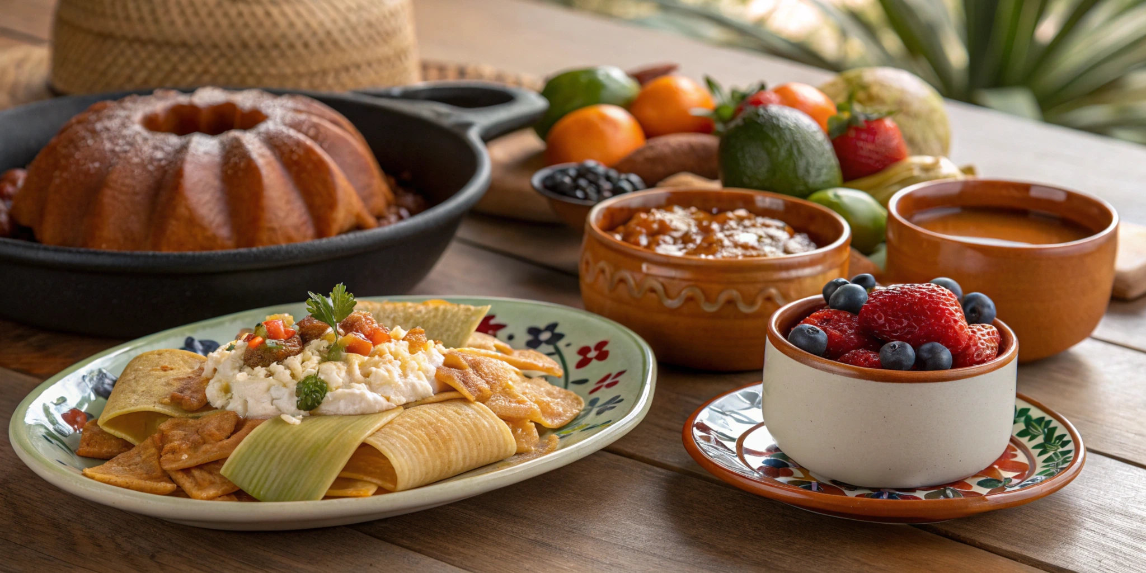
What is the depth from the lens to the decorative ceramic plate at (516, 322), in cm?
94.7
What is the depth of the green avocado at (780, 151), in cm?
113.6
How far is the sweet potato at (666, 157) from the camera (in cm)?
123.1
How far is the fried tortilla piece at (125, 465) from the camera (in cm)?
89.7
